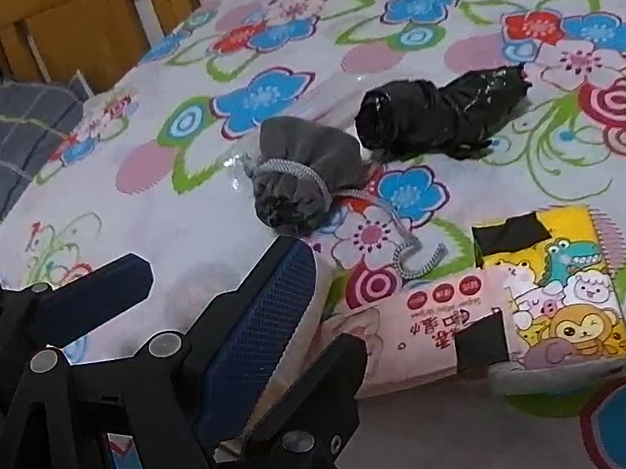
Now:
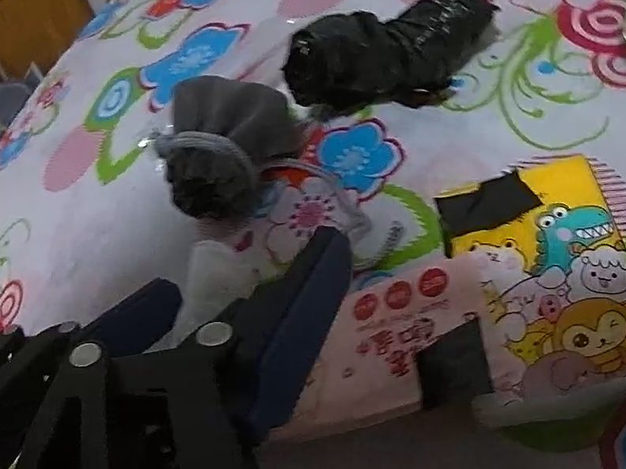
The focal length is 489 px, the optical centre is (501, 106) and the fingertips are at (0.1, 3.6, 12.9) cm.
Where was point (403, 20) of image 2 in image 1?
[454, 89]
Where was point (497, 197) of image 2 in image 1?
[518, 230]
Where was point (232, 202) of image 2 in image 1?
[308, 219]
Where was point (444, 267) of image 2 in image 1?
[478, 275]
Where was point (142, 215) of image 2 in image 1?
[218, 222]
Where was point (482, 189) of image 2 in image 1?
[508, 224]
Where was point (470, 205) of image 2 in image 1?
[498, 234]
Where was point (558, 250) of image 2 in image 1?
[559, 270]
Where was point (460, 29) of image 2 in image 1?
[500, 100]
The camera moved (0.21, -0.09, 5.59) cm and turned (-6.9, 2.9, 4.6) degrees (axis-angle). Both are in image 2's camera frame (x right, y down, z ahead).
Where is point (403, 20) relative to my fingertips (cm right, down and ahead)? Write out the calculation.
In image 1: (454, 89)
Lens distortion: too large to triangulate
Estimated depth ≈ 22.1 cm
Right of the camera ≈ -4.6 cm
Down from the camera ≈ -4.0 cm
Offset = (right, down, depth) - fingertips = (-4.6, -4.0, 22.1) - (0.1, 3.6, 12.9) = (-4.7, -7.6, 9.2) cm
Between the fingers? no
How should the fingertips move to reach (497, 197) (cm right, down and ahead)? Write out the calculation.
In image 1: (518, 230)
Lens distortion: too large to triangulate
Estimated depth ≈ 14.8 cm
Right of the camera = (x - centre x) × depth / focal length = (497 - 501) × 14.8 / 489 = -0.1 cm
Down from the camera = (y - centre y) × depth / focal length = (197 - 106) × 14.8 / 489 = 2.8 cm
Offset = (right, down, depth) - fingertips = (-0.1, 2.8, 14.8) - (0.1, 3.6, 12.9) = (-0.2, -0.8, 1.9) cm
Between the fingers? no
